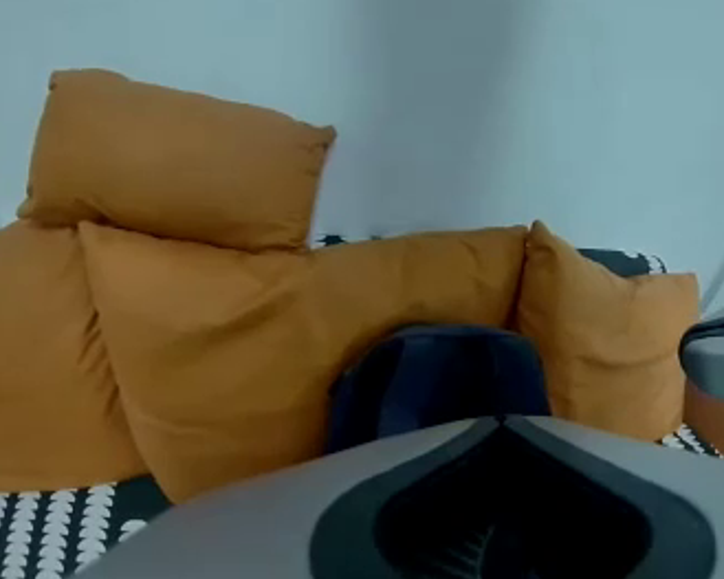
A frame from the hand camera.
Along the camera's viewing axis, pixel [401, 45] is 0.36 meters out.
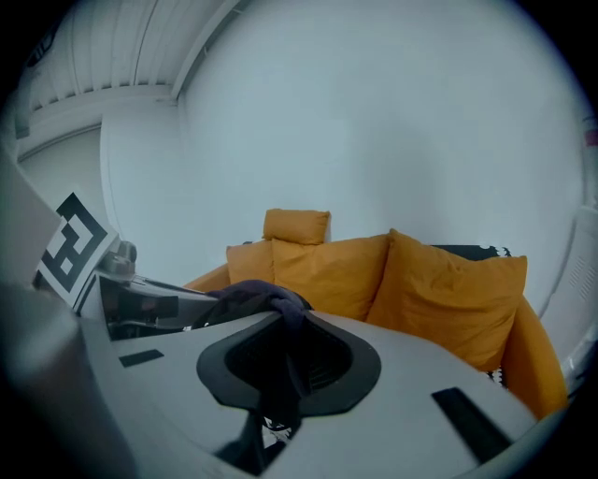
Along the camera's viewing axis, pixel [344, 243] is 0.48 meters out.
